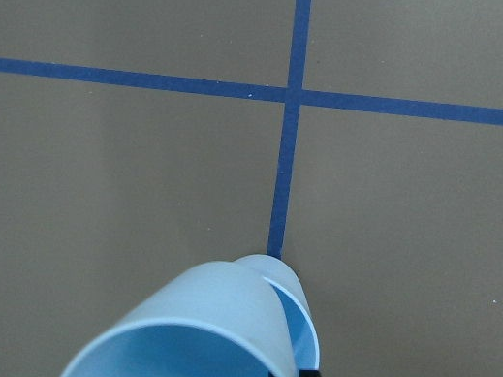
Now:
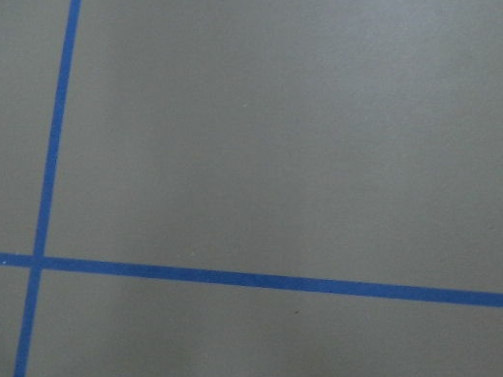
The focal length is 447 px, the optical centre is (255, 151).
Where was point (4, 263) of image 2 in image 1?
[246, 98]
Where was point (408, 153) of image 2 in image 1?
out of view
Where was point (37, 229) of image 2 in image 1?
[289, 56]
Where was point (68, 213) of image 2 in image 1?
[331, 37]
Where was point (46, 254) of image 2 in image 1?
[301, 88]
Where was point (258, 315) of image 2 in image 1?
out of view
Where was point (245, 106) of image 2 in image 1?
out of view
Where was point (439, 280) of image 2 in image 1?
out of view
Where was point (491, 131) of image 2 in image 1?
out of view
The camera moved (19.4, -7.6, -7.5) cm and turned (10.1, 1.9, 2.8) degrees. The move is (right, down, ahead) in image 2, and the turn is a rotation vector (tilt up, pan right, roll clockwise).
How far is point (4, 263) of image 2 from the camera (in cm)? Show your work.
Same point in image 1: (246, 98)
Lens distortion: small
Corrected for the turn = (246, 98) rotated by (-10.1, -1.9, -2.8) degrees = (231, 178)
Parallax in x = 231 - 4 = 227 px
Pixels from centre = 231 - 255 = -24 px
Depth = (focal length * move right - pixels from centre * move ahead) / parallax = (447 * 19.4 - (-24) * (-7.5)) / 227 = (8671.8 - 180) / 227 = 8491.8 / 227 = 37.4 cm
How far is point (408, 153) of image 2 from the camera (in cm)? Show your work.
Same point in image 1: out of view, so can't triangulate
Depth: about 35.4 cm
